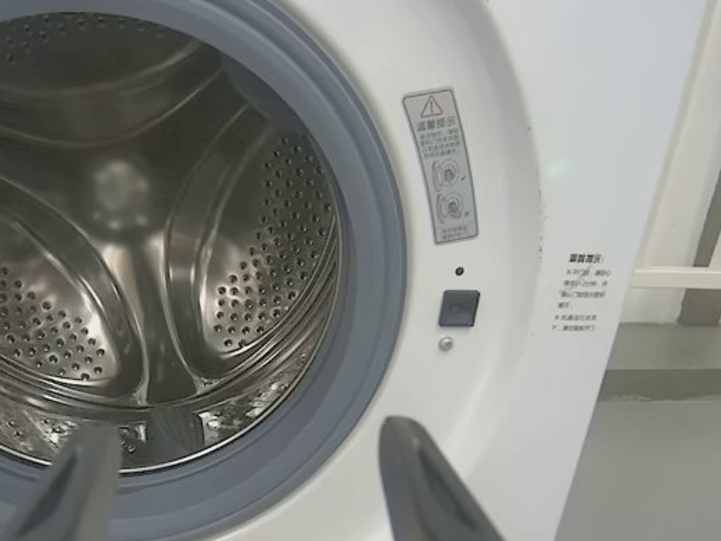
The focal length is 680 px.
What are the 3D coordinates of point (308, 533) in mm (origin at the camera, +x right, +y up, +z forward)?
(-32, -174, 431)

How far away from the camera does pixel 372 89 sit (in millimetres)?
364

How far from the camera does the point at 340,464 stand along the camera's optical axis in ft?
1.392

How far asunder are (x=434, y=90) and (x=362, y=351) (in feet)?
0.475

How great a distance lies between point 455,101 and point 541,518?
0.271 m

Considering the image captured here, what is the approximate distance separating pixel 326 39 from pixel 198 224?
1.243ft

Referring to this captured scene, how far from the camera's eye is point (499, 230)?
1.336 feet

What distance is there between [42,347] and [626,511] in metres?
0.896

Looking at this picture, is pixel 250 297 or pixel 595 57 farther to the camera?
pixel 250 297

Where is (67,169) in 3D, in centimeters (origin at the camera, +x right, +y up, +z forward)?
(-28.6, 10.0, 65.5)

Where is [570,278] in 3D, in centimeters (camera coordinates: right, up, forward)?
(11.7, -0.7, 40.8)

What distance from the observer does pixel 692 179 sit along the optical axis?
1.721 m

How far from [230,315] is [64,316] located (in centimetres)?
18.0

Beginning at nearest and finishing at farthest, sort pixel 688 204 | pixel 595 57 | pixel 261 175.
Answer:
pixel 595 57, pixel 261 175, pixel 688 204

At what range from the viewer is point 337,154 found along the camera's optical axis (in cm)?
36.7

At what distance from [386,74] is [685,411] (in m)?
1.343

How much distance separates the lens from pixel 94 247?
2.253 feet

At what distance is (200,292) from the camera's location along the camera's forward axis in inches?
28.32

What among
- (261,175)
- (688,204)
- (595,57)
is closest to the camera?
(595,57)

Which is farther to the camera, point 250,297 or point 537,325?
point 250,297

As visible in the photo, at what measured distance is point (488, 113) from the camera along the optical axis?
0.382 m

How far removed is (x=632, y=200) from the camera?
0.405 metres

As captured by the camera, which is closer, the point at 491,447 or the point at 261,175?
the point at 491,447
